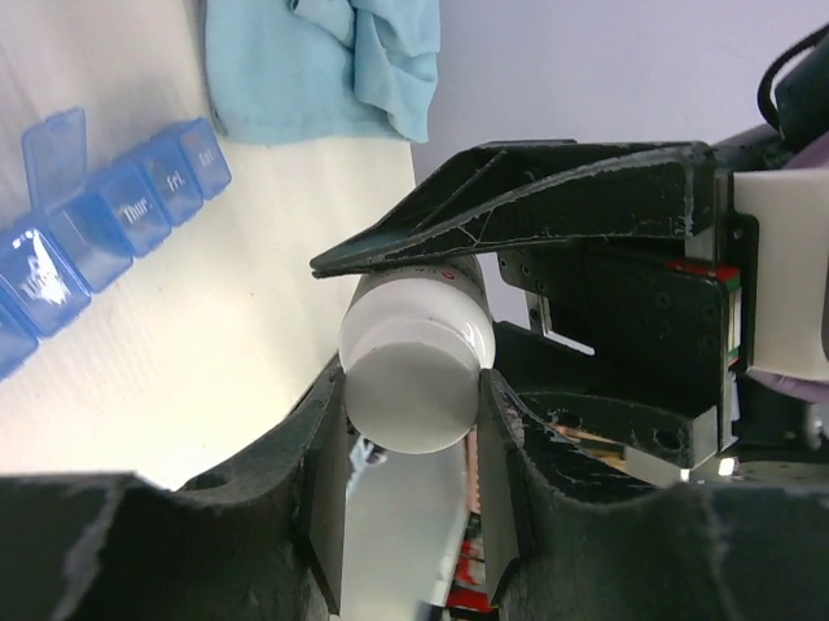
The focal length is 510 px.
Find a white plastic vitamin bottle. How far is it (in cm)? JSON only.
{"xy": [416, 333], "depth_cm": 13.3}
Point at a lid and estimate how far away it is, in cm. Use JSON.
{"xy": [53, 142], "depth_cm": 17.9}
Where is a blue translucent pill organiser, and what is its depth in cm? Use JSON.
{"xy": [96, 220], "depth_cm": 21.8}
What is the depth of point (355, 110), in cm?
47.4
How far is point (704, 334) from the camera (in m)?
0.144
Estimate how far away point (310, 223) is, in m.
0.421
